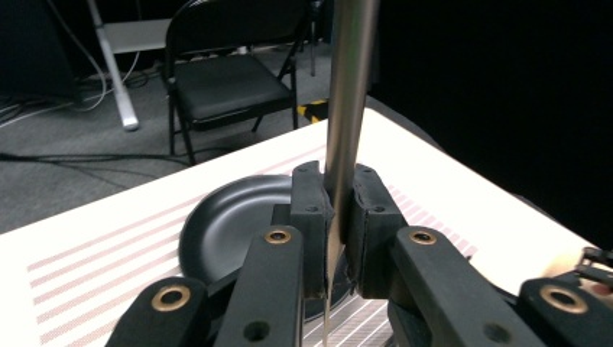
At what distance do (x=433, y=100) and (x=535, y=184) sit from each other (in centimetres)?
49.1

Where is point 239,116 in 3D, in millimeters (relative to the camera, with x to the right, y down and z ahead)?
(-227, -194, 1061)

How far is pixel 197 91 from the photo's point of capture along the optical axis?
1069 millimetres

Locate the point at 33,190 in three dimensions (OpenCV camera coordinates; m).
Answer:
(-1.104, 0.066, 1.260)

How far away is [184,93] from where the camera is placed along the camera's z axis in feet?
3.47

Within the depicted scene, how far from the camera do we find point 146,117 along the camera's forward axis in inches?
66.71

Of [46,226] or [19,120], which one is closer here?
[46,226]

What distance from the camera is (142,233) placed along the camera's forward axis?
38.4 centimetres

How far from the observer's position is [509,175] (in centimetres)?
107.7

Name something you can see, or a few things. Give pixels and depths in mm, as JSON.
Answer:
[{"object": "plate", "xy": [232, 223], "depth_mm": 392}, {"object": "knife", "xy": [350, 87], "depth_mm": 73}]

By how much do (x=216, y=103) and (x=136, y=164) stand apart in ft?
2.11

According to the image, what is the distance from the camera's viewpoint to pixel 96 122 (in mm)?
1630

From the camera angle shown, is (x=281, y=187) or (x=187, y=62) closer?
(x=281, y=187)

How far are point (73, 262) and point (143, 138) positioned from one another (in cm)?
135.7

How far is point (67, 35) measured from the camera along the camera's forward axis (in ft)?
5.60

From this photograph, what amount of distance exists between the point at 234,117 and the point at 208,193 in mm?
660

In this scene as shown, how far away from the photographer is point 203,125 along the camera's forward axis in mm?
1009

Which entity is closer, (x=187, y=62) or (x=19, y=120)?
(x=187, y=62)
